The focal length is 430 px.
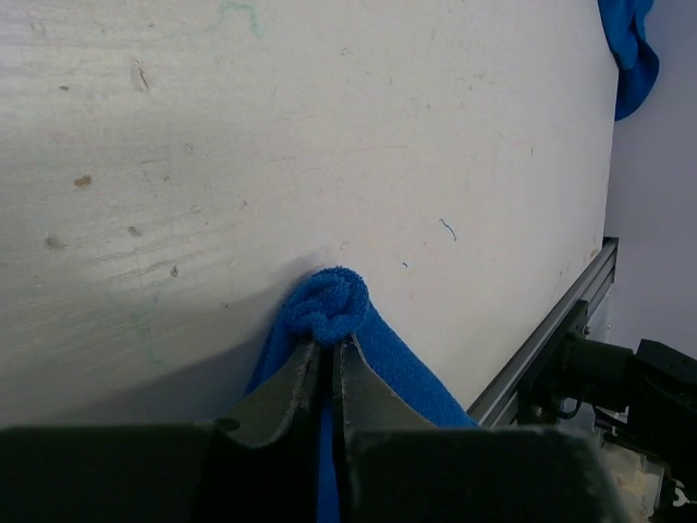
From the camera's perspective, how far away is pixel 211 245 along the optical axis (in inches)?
4.92

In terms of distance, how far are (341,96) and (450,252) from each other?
11.6 centimetres

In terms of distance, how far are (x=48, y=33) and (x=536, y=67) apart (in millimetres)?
307

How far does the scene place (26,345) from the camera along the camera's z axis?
9.3cm

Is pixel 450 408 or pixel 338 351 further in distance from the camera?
pixel 450 408

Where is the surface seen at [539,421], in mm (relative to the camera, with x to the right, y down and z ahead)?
(167, 142, 383)

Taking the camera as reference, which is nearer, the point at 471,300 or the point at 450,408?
the point at 450,408

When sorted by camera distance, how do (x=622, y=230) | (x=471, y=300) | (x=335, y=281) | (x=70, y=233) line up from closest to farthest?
(x=70, y=233) → (x=335, y=281) → (x=471, y=300) → (x=622, y=230)

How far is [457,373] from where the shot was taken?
0.272 m

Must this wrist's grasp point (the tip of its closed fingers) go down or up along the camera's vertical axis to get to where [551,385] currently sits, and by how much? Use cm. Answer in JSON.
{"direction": "down", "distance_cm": 8.8}

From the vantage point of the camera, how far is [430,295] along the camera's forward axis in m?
0.231

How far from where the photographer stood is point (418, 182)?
0.676 ft

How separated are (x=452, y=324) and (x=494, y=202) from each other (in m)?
0.087

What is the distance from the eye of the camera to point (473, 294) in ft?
0.898

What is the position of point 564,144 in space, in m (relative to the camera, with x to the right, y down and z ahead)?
(0.191, -0.110, 0.384)

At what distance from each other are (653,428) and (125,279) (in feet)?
1.387

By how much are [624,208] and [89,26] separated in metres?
0.691

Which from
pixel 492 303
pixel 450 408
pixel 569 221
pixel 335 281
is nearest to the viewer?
pixel 335 281

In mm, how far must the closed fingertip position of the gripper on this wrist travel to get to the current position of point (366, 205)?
59

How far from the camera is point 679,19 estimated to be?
20.22 inches

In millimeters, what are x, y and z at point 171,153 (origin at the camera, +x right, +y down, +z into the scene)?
(-49, -30, 112)

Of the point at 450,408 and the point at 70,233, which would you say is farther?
the point at 450,408

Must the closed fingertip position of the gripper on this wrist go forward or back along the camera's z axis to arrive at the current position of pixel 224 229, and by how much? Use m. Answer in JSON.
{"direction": "back", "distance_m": 0.020}

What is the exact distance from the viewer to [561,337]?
16.61 inches

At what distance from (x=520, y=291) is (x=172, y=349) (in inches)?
11.46

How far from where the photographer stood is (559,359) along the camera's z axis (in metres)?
0.410

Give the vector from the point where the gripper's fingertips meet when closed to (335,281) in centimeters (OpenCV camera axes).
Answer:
(0.1, -1.9, 0.2)
